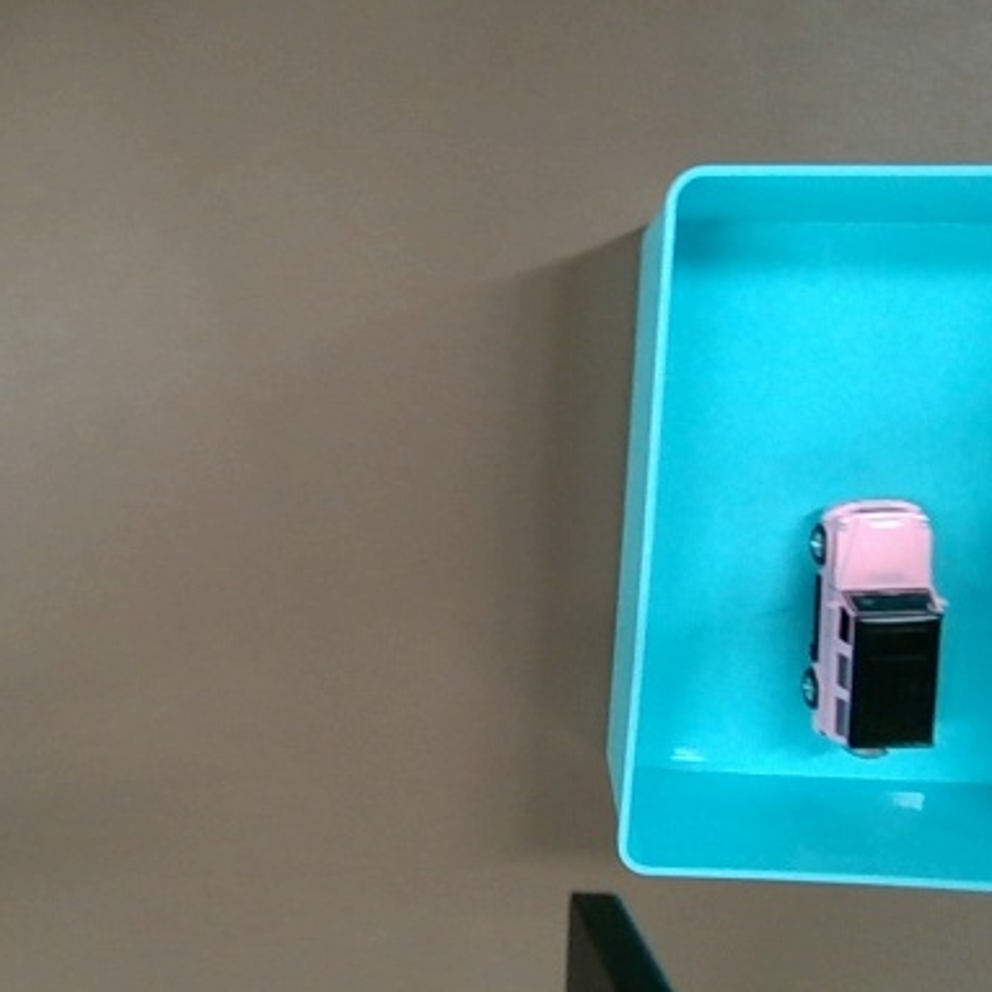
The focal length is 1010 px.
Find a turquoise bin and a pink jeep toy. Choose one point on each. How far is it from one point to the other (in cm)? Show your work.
Turquoise bin: pixel (941, 338), depth ≈ 50.3 cm
Pink jeep toy: pixel (871, 677), depth ≈ 49.2 cm
Offset in the image plane ≈ 17.5 cm
Depth offset = 50.3 - 49.2 = 1.1 cm
Total distance = √(offset in the image plane² + depth offset²) = √(17.5² + 1.1²) = 17.5 cm
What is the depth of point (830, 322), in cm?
50.7
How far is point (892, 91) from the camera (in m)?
0.484
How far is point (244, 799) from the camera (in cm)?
59.5
